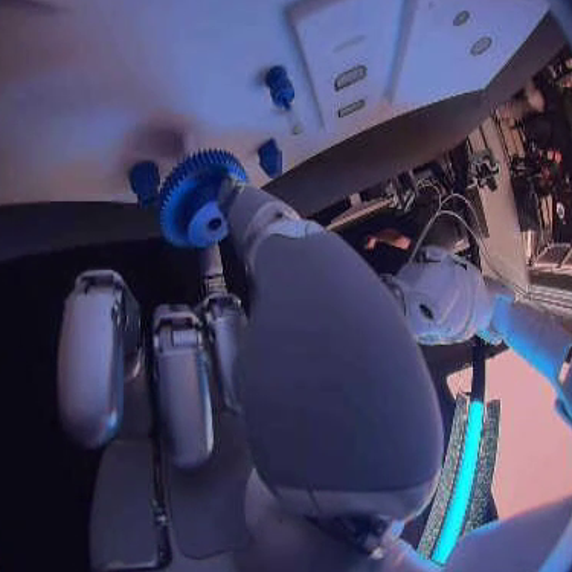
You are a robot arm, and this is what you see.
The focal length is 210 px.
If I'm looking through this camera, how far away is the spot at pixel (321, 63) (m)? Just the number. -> 0.089
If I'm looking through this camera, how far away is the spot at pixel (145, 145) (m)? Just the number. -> 0.097
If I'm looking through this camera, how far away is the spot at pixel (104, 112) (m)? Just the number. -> 0.059
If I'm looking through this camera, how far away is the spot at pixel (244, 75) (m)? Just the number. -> 0.088
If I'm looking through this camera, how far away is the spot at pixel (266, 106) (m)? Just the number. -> 0.119
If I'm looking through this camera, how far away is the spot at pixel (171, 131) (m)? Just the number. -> 0.100
